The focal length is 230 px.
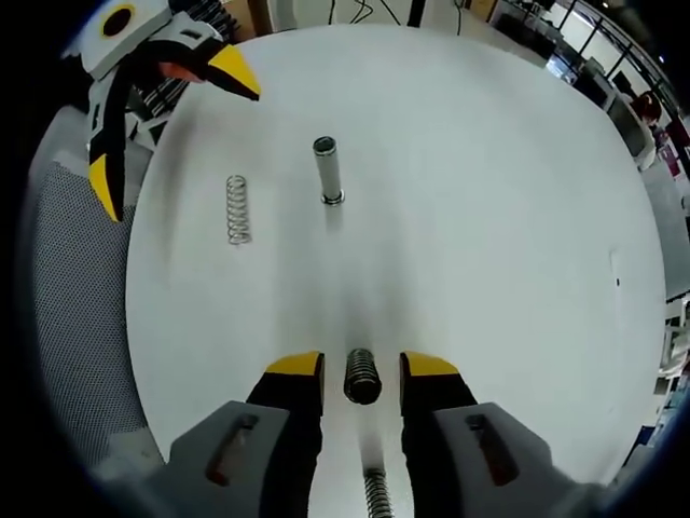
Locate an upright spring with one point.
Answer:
[362,376]

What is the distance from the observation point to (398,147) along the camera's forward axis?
169 mm

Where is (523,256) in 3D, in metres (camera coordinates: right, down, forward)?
(0.138, 0.000, 0.149)

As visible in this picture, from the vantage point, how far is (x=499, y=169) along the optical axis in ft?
0.550

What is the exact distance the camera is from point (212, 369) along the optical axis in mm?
126

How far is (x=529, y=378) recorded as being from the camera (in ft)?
0.408

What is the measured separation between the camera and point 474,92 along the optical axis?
0.647ft

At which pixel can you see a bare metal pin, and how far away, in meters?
[327,169], 0.119 meters

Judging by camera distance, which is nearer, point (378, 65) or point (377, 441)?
point (377, 441)

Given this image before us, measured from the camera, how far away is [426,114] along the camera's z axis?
181 mm

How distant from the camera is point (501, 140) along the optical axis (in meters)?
0.178

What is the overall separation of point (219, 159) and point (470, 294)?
233mm

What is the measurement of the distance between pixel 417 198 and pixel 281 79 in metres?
0.210

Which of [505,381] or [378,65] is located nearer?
[505,381]

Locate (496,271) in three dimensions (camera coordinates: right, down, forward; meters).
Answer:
(0.106, 0.012, 0.146)

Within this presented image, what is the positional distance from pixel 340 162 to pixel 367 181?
27 millimetres

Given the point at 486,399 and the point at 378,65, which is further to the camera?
the point at 378,65

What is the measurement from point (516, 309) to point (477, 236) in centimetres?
6.5

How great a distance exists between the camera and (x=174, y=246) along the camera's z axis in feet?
0.486
